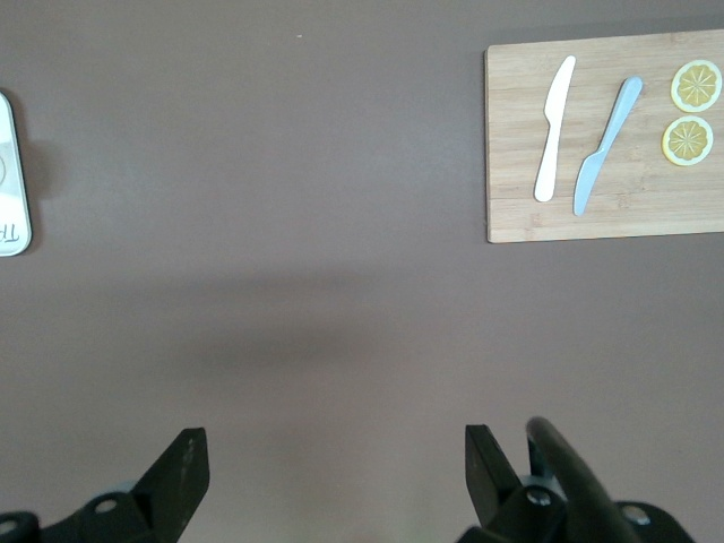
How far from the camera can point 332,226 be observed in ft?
1.87

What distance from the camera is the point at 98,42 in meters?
0.55

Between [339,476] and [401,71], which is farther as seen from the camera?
[339,476]

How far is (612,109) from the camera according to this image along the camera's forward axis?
524mm

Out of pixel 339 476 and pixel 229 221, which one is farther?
pixel 339 476

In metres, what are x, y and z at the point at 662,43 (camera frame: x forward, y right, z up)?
(0.512, 0.351, 0.271)

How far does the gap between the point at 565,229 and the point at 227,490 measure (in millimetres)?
590

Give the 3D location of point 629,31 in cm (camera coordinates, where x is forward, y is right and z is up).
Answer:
(51.9, 31.7, 29.0)

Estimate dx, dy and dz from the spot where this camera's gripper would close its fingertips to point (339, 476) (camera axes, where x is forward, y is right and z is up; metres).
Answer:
(0.457, -0.025, -0.230)

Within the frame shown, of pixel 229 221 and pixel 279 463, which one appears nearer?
pixel 229 221

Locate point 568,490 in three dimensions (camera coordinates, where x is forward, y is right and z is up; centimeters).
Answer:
(10.3, 4.8, -5.2)

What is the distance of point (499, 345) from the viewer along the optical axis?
1.913 feet

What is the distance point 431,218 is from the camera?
1.843ft

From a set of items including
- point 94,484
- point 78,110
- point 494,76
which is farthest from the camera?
point 94,484

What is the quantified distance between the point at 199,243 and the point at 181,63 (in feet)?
0.74

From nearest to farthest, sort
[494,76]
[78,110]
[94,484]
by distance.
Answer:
[494,76] → [78,110] → [94,484]

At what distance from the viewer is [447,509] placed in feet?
2.04

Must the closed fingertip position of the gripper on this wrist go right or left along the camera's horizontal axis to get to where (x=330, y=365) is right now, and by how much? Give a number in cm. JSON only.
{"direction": "left", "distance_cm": 3.5}

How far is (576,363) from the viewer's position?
1.910ft

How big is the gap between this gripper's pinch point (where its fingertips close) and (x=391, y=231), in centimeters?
42.1

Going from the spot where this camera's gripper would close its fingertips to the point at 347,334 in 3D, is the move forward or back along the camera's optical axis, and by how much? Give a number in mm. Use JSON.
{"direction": "forward", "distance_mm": 425}

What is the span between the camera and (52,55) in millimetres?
552

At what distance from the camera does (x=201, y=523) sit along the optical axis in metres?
0.64

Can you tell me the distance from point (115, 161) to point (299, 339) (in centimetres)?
33.6

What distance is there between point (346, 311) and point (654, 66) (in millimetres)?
479

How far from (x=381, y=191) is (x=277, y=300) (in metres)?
0.20

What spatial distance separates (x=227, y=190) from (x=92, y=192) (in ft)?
0.60
